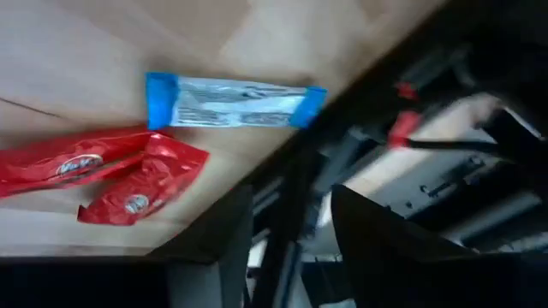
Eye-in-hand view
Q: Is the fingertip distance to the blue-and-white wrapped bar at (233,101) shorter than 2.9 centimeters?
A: no
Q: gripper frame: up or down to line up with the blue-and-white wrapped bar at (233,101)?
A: up
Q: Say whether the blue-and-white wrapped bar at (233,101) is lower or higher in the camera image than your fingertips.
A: higher
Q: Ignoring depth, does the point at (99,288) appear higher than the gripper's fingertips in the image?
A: no
